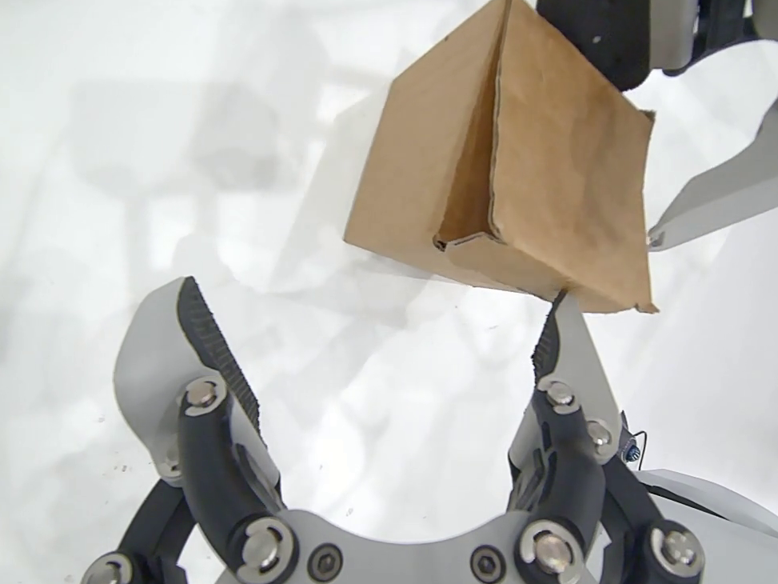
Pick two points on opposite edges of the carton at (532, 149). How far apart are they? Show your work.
Real span ~ 10.9 cm
Opposite edges: (384, 106), (644, 182)
Apparent span = sqrt((644 - 384)**2 + (182 - 106)**2) = 271 px
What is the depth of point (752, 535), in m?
0.296
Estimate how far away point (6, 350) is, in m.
0.127
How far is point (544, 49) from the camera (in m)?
0.113
